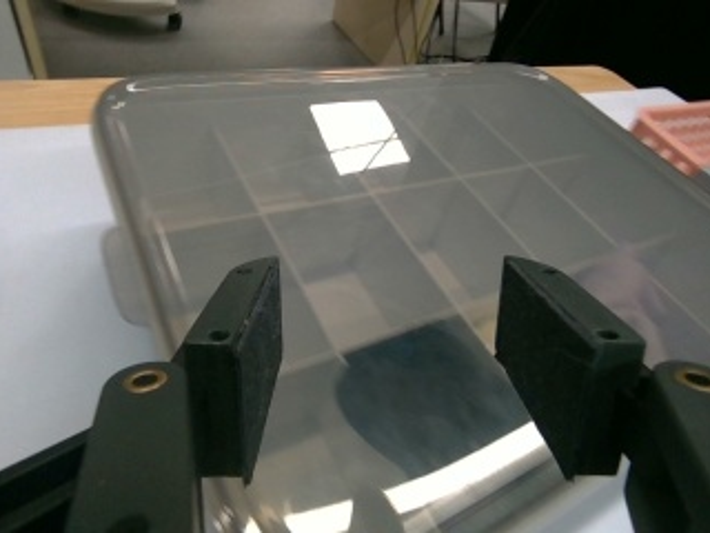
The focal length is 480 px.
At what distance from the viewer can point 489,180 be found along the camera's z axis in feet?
0.906

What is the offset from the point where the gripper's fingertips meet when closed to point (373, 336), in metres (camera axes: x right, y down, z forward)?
(0.001, 0.020, 0.078)

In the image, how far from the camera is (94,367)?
0.707 feet

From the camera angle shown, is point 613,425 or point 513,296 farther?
point 513,296

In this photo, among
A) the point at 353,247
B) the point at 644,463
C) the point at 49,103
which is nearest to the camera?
the point at 644,463

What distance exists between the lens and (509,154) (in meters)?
0.295

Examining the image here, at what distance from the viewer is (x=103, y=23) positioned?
5.215 feet

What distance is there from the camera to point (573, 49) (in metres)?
1.355

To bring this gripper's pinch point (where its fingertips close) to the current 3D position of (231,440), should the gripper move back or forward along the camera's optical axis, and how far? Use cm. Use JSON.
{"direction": "back", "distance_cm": 4.1}

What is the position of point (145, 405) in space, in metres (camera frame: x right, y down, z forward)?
(-0.027, 0.018, 0.060)

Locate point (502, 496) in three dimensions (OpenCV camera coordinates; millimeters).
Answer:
(48, 75, 158)

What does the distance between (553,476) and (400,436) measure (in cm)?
5.5

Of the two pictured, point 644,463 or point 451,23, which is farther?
point 451,23

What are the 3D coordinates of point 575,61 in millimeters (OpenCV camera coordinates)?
(618, -575, 1359)

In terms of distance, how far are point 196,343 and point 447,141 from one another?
9.87 inches

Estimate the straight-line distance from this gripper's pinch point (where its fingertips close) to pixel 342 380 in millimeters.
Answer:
70

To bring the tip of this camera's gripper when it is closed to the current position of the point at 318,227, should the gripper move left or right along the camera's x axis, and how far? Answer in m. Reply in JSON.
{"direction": "left", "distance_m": 0.024}

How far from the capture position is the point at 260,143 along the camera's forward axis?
0.248 metres

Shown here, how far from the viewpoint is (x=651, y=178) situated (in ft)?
0.990

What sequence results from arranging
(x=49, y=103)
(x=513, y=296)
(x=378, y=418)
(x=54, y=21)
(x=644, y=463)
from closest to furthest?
(x=644, y=463) → (x=513, y=296) → (x=378, y=418) → (x=49, y=103) → (x=54, y=21)

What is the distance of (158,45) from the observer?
1570 mm

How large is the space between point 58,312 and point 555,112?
1.077ft

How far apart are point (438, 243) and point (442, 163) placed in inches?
2.49

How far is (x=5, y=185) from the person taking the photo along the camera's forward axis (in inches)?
10.80

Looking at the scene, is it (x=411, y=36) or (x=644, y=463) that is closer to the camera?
(x=644, y=463)

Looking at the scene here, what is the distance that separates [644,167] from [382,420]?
0.253 meters
